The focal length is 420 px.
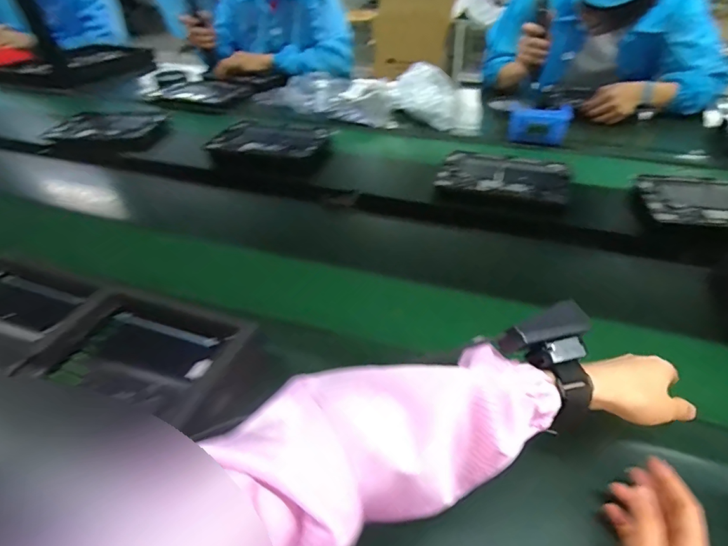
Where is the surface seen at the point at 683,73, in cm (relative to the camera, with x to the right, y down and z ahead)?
(84.4, -52.5, 104.9)

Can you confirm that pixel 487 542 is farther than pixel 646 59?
No

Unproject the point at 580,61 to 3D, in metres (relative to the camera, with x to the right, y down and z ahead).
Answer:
(0.617, -0.602, 1.155)

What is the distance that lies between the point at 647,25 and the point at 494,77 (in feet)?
1.315

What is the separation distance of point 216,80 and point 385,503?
142.3 cm

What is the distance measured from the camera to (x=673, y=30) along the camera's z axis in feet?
3.451

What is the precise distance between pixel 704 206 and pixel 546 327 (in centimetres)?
63.3

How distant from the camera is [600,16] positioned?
0.922 metres

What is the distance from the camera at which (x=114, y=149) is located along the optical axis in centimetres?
109.3

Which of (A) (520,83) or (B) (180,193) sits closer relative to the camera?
(B) (180,193)

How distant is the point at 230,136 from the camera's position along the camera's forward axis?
41.82 inches

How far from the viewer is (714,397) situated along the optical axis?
0.443 metres

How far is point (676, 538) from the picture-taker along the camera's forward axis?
0.313m

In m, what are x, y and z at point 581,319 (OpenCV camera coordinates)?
(0.168, 0.036, 0.313)

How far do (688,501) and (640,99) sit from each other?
100.9cm

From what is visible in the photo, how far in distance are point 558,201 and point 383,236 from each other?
13.94 inches

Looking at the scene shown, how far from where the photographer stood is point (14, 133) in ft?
4.111

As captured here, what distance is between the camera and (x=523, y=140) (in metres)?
0.976

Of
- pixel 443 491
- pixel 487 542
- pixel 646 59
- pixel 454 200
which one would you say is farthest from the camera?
pixel 646 59

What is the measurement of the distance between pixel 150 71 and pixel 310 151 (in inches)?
40.98

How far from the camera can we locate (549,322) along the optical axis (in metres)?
0.309

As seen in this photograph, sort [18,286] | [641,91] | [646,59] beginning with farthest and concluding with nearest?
[646,59], [641,91], [18,286]
